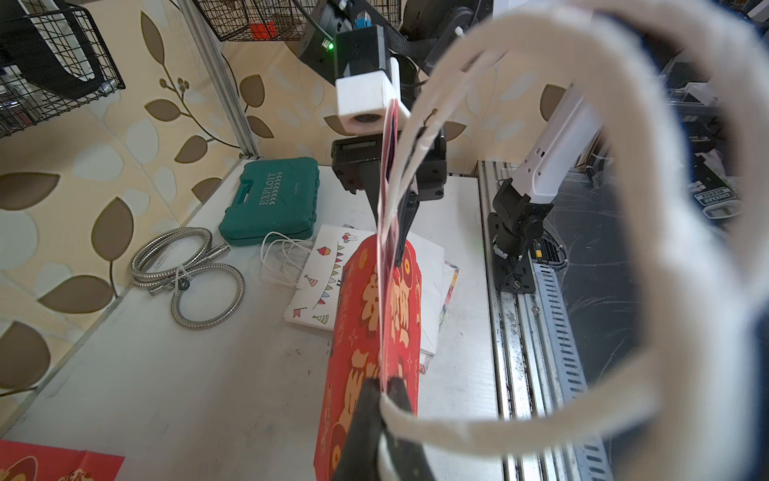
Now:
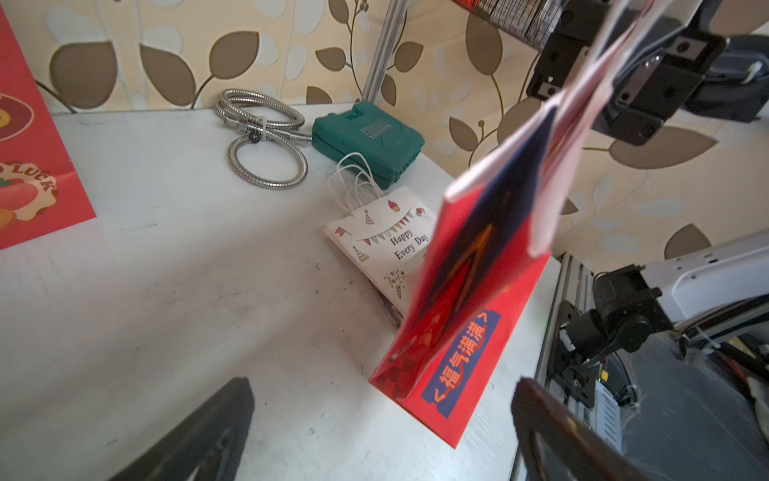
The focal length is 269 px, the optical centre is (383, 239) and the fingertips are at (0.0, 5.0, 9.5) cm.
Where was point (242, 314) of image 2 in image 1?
[269, 434]
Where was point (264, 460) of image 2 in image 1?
out of view
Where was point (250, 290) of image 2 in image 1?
[264, 413]
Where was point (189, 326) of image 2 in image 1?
[243, 472]
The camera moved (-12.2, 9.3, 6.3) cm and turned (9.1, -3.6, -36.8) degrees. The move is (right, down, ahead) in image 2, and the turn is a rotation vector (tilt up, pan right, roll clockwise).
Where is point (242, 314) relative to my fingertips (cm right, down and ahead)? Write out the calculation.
Match in image 1: (269, 434)
Lens distortion: small, but non-square pixels can throw off triangulation
Depth by eye ≈ 29.1 cm
Right of the camera ≈ -15.3 cm
Down from the camera ≈ 7.5 cm
From the fingertips = (right, down, depth) - fingertips = (-15.3, 7.5, 29.1) - (0.0, 5.0, 9.5) = (-15.3, 2.5, 19.6) cm
Between the fingers? no
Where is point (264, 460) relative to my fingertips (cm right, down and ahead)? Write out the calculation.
Match in image 1: out of view, so can't triangulate
Depth by eye ≈ 22.2 cm
Right of the camera ≈ -9.8 cm
Down from the camera ≈ 17.1 cm
From the fingertips = (right, down, depth) - fingertips = (-9.8, 17.1, 22.2) - (0.0, 5.0, 9.5) = (-9.8, 12.1, 12.7) cm
Between the fingers? no
